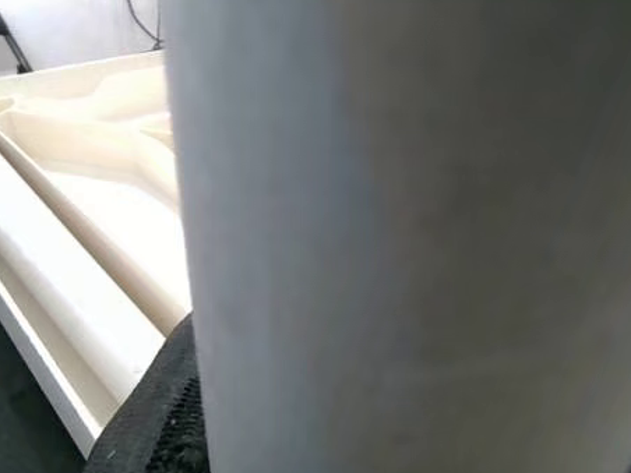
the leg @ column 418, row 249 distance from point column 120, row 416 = 4.2 cm.
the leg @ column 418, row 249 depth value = 4.7 cm.
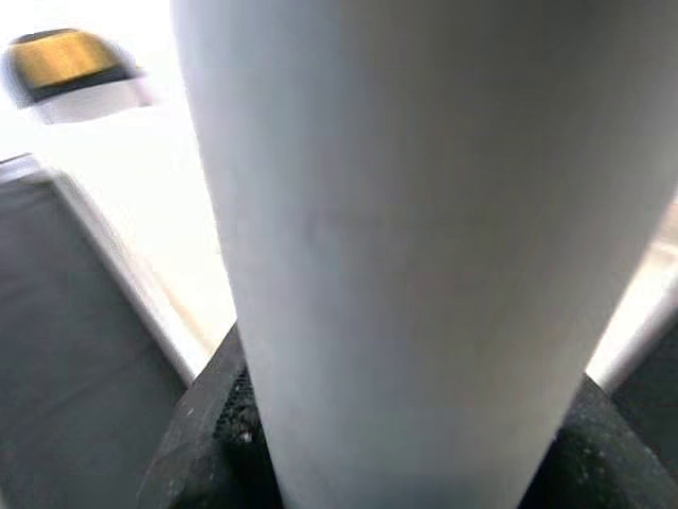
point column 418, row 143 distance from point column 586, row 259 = 2.2 cm.
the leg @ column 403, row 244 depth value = 4.0 cm.
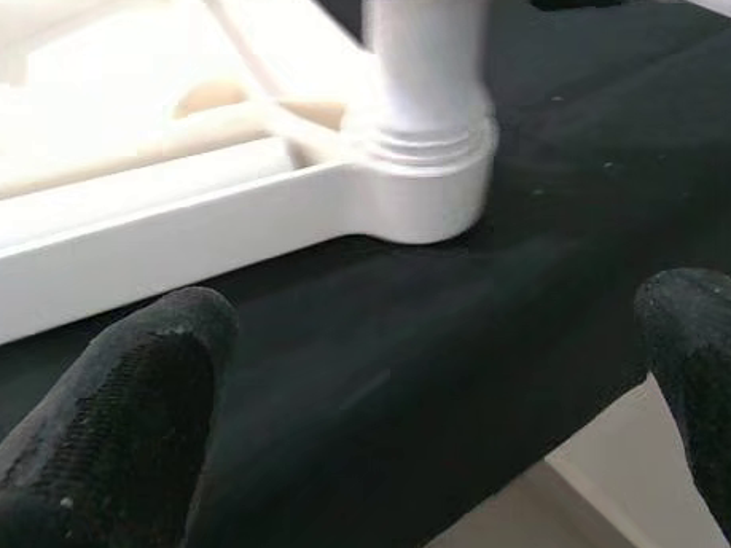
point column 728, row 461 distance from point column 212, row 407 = 6.2 cm.
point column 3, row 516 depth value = 5.4 cm.
